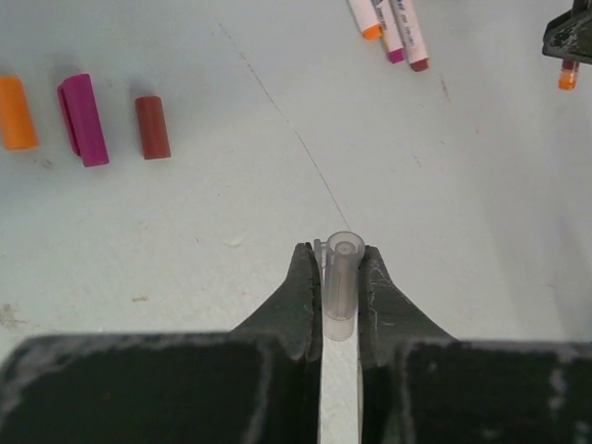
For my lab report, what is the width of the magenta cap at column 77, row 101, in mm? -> Approximately 16 millimeters.
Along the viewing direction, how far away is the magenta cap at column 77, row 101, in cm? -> About 19.8 centimeters.
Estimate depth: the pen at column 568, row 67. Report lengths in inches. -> 9.8 inches from the camera.
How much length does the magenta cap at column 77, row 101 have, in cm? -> I'd guess 4.1 centimeters.
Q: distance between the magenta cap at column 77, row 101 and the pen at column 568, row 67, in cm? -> 25.5 centimeters
